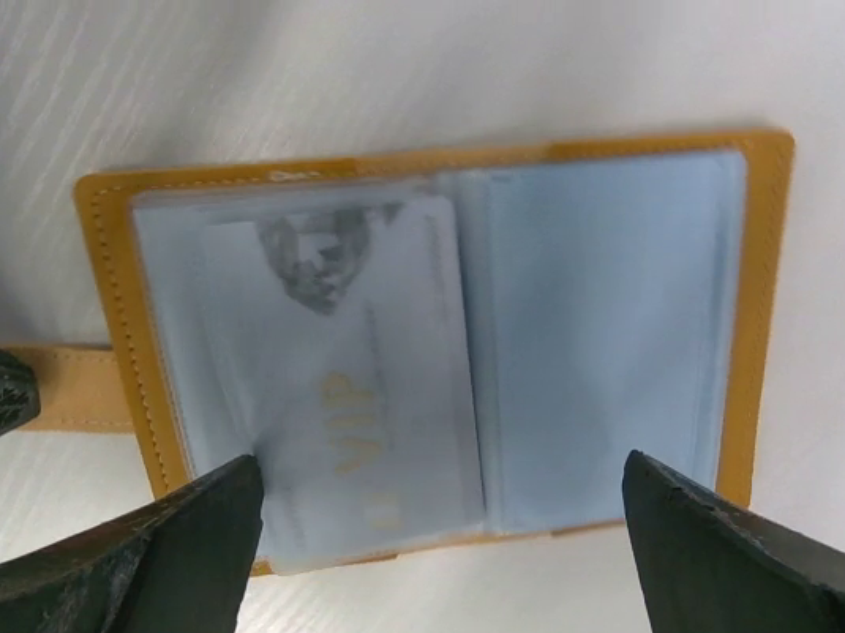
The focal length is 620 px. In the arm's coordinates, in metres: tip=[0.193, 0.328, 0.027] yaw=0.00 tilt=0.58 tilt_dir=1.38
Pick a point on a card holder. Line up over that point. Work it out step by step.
Card holder: at (616, 259)
Spot straight below the gripper: (442, 456)
Offset right in the image ≈ 0.042 m
Offset up in the image ≈ 0.048 m
Image right, in the arm's axes = (cos(yaw), sin(yaw)) = (cos(0.00), sin(0.00)) = (1.000, 0.000)
Image up, in the arm's axes = (-sin(yaw), cos(yaw)) = (0.000, 1.000)
Move = offset right × image right + offset up × image up = 0.042 × (1.000, 0.000) + 0.048 × (0.000, 1.000) = (0.042, 0.048) m
Goal = tip + move = (0.193, 0.328) + (0.042, 0.048) = (0.235, 0.376) m
Length of the move = √(0.042² + 0.048²) = 0.064 m
Lined up already (within 0.02 m)? 0.064 ≥ 0.02, so no
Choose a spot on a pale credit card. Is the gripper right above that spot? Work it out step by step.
Pale credit card: at (332, 308)
Spot straight below the gripper: (442, 456)
Offset right in the image ≈ -0.025 m
Offset up in the image ≈ 0.038 m
Image right, in the arm's axes = (cos(yaw), sin(yaw)) = (cos(0.00), sin(0.00)) = (1.000, 0.000)
Image up, in the arm's axes = (-sin(yaw), cos(yaw)) = (0.000, 1.000)
Move = offset right × image right + offset up × image up = -0.025 × (1.000, 0.000) + 0.038 × (0.000, 1.000) = (-0.025, 0.038) m
Goal = tip + move = (0.193, 0.328) + (-0.025, 0.038) = (0.168, 0.366) m
Length of the move = √((-0.025)² + 0.038²) = 0.045 m
Lined up (within 0.02 m)? 0.045 ≥ 0.02, so no
